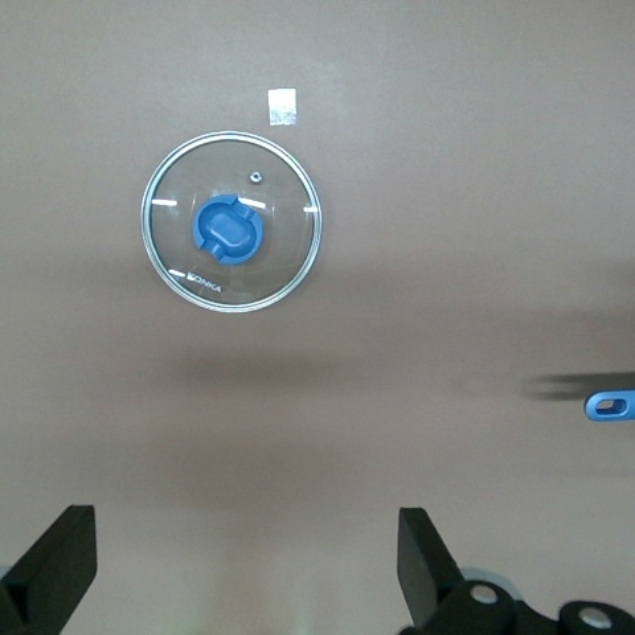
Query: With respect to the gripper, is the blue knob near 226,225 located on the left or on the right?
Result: left
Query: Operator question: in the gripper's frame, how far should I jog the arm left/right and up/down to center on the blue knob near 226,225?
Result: left: 1.5 inches, up: 4.8 inches
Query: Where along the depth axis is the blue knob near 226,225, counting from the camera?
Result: 17.7 inches
